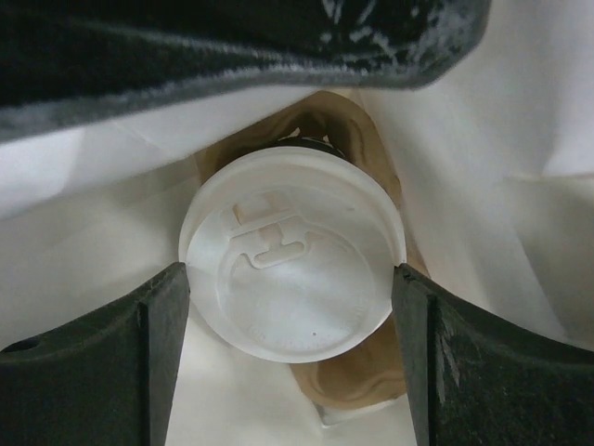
1. What's the depth to the surface at column 0, row 366? Report lengths in cm.
5.1
2. how much farther is the takeout coffee near column 291, row 265 compared to the surface at column 161, row 380
Report lengths in cm.
3.3
3. Identify whichever of the surface at column 323, row 226 and the surface at column 532, row 426 lies farther from the camera.
surface at column 323, row 226
4. How far from the camera would you say the surface at column 422, row 299 is? Report lengths in cm.
11.1
5. Taking depth into account, what's the distance between the surface at column 323, row 226 and the takeout coffee near column 291, row 265? Report lengths in cm.
1.9
